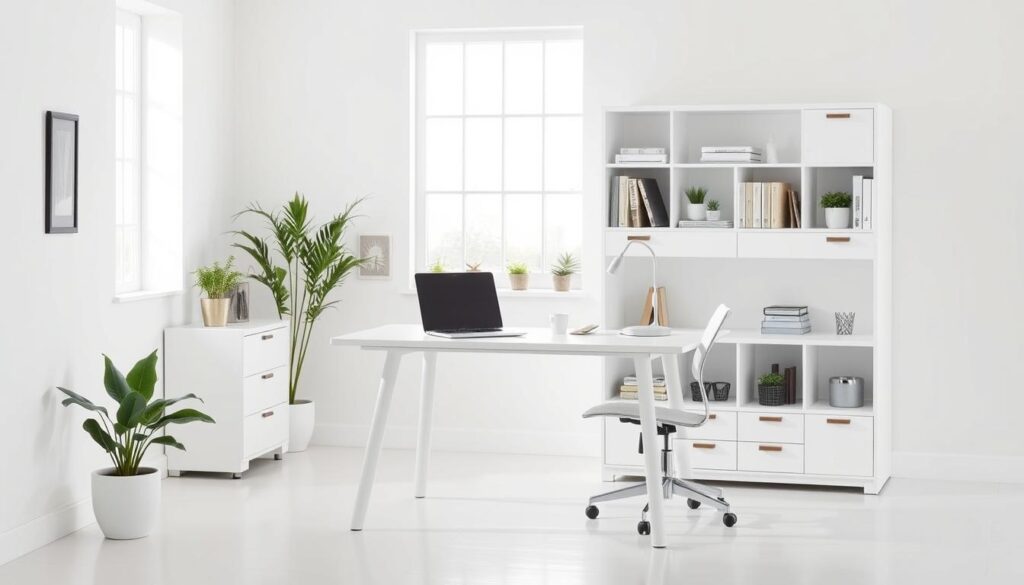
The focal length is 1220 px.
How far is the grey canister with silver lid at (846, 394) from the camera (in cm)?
603.5
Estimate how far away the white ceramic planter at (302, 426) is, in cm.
689.1
